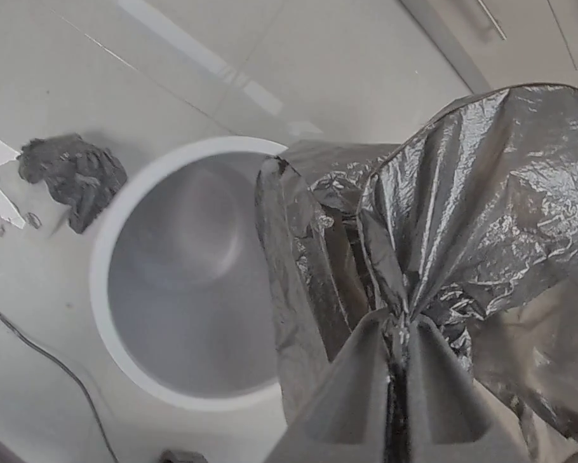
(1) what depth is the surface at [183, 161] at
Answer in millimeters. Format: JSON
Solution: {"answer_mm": 237}
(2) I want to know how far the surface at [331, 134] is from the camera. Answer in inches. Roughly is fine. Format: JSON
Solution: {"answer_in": 23}
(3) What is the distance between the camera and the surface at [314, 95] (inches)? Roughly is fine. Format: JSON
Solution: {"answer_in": 22}
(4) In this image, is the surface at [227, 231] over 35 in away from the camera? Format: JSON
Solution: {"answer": false}
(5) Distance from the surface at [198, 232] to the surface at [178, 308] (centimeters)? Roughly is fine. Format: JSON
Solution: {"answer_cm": 12}
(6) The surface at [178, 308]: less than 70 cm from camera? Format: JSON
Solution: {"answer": true}
